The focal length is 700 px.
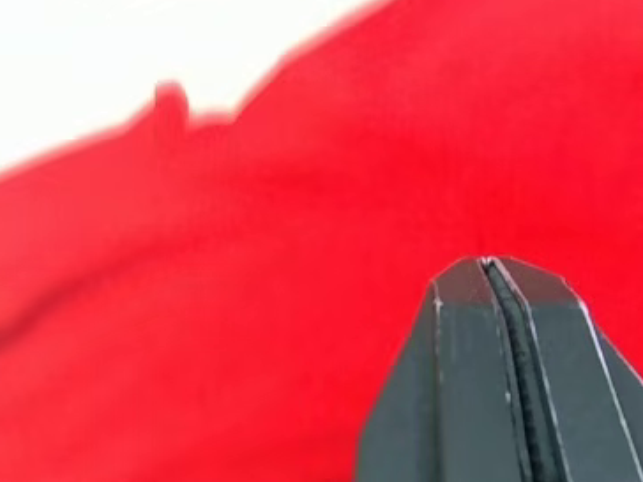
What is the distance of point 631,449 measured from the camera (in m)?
0.058

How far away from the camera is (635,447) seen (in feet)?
0.191

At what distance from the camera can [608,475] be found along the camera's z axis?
0.056 meters

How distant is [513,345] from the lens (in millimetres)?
68

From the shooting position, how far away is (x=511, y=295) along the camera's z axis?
75 mm

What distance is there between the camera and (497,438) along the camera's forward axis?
59 millimetres

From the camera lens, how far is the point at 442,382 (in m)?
0.064
